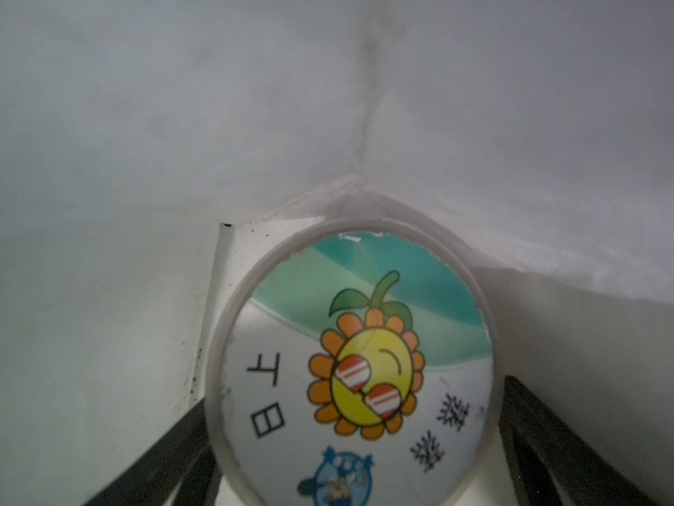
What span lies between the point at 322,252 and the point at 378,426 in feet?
0.15

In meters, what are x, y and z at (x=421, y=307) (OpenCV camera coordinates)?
(0.024, 0.014, 0.079)

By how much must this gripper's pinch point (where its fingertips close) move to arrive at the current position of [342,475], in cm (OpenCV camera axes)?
(-0.9, 0.7, -1.9)

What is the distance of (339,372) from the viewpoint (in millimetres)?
78

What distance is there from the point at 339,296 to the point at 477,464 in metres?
0.06

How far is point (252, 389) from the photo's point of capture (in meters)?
0.08

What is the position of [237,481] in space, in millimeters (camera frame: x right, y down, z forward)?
(-25, 54, 75)

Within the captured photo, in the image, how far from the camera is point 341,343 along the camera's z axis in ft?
0.26

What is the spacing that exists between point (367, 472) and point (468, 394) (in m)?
0.03

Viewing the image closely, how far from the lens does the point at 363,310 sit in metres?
0.08

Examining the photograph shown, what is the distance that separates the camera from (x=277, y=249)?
3.07 inches

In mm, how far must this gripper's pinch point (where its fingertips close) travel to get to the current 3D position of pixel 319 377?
29

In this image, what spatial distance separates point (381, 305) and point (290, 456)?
43 mm

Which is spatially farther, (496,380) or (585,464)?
(496,380)

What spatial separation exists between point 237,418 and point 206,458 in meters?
0.03

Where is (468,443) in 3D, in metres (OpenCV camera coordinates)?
(0.037, 0.050, 0.079)

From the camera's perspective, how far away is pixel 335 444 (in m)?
0.08

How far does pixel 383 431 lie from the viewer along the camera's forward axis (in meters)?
0.08

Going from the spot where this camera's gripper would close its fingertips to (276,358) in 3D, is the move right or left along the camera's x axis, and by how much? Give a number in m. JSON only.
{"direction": "left", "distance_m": 0.027}

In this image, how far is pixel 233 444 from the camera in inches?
2.98

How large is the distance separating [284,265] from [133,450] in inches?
5.68

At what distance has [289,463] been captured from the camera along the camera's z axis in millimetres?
76
